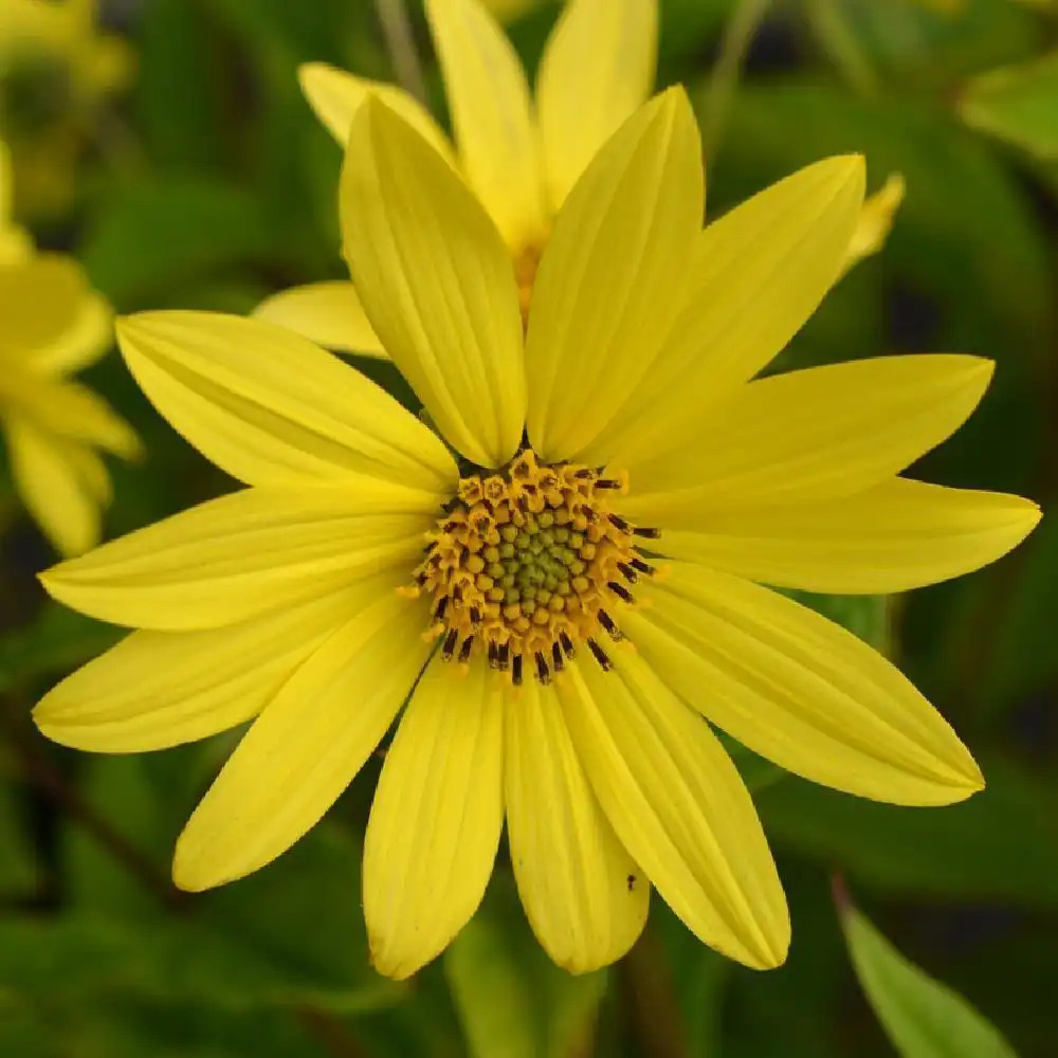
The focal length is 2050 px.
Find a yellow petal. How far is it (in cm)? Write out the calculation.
Position in the image: (244, 553)
Opposite edges: (57, 598), (435, 506)
Size in the image = sqrt((435 - 57)**2 + (598 - 506)**2) = 389 px
True size ~ 2.5 cm
Depth = focal length * true size / size in the image = 2050 * 2.5 / 389 = 13.2 cm
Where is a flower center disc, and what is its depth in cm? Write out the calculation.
Position in the image: (529, 566)
Opposite edges: (442, 646), (622, 488)
Size in the image = sqrt((622 - 442)**2 + (646 - 488)**2) = 240 px
True size ~ 1.7 cm
Depth = focal length * true size / size in the image = 2050 * 1.7 / 240 = 14.5 cm
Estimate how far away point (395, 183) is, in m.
0.124
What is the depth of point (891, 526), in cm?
13.4
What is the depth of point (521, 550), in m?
0.149
